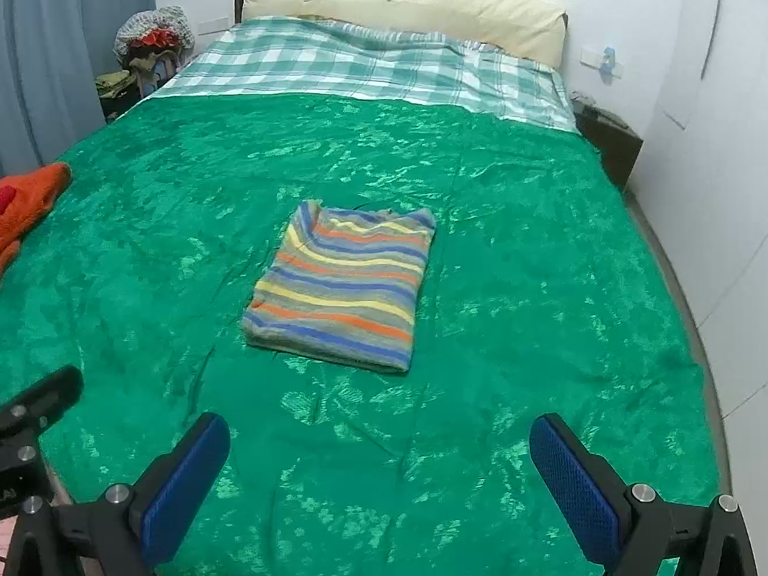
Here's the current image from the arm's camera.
How much is the width of the small striped garment? Answer in millimeters. Answer in JSON. -> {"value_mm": 180}
What's the depth of the cream pillow in this frame? Answer in millimeters. Answer in JSON. -> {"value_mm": 1118}
